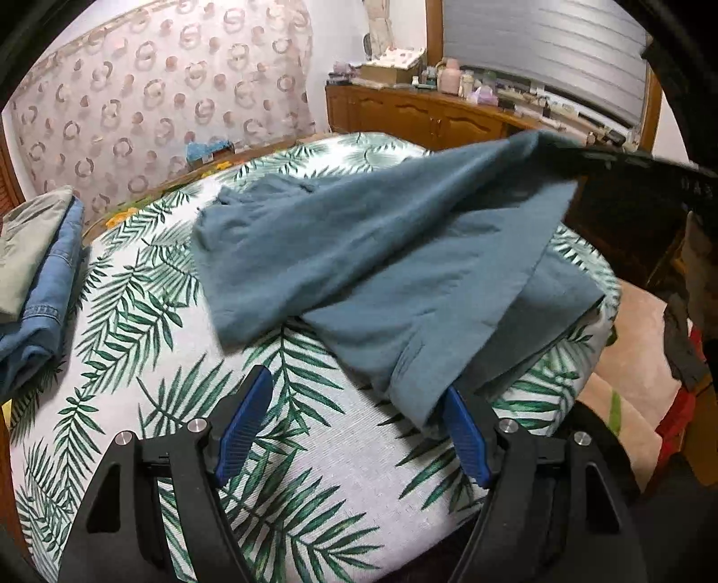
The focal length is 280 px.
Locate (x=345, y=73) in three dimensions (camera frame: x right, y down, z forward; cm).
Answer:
(-4.8, -167.0, 152.3)

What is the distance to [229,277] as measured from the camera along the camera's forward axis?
0.597 ft

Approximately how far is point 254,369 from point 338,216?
0.113 meters

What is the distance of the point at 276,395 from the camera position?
141mm

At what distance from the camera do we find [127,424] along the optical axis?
12.1 cm

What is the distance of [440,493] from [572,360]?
0.124 metres

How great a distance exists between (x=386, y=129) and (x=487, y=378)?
1.809 metres

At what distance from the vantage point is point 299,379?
0.482 ft

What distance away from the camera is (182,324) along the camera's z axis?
17.4cm

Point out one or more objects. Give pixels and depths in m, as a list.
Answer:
- leaf-print sheet [135, 359]: 0.153 m
- teal pants [359, 269]: 0.167 m

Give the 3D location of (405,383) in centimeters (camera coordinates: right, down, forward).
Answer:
(2.1, 3.2, 10.6)

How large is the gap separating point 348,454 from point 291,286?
0.101 meters

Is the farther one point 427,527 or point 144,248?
point 144,248

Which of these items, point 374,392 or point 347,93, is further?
point 347,93

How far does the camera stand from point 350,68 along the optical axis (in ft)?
4.829

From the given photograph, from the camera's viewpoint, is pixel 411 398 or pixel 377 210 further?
pixel 377 210

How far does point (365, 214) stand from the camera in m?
0.174

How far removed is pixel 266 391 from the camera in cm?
10.6
